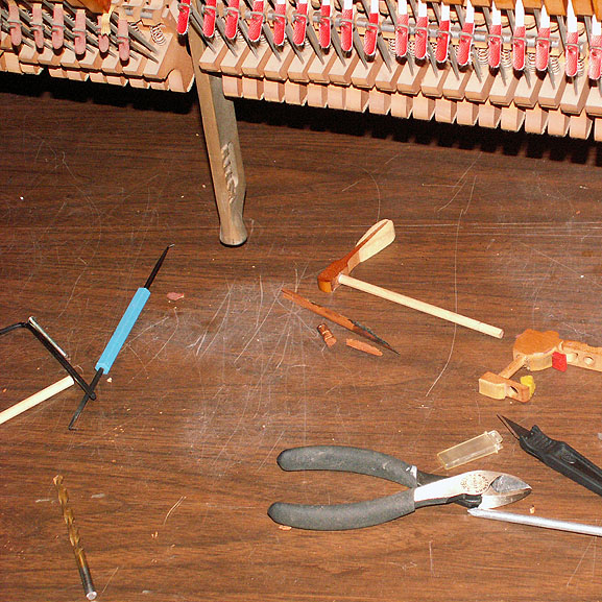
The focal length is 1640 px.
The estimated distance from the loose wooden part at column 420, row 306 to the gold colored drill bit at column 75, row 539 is 28.5 centimetres.
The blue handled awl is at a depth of 109.6 centimetres.
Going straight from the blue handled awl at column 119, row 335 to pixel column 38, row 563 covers 19.6 centimetres.
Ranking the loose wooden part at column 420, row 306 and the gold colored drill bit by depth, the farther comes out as the loose wooden part.
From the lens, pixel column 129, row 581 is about 94.2 centimetres away.
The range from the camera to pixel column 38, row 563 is 95.4 centimetres.
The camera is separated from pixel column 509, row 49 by 101.7 centimetres.
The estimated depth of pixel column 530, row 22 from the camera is 100.9 centimetres.
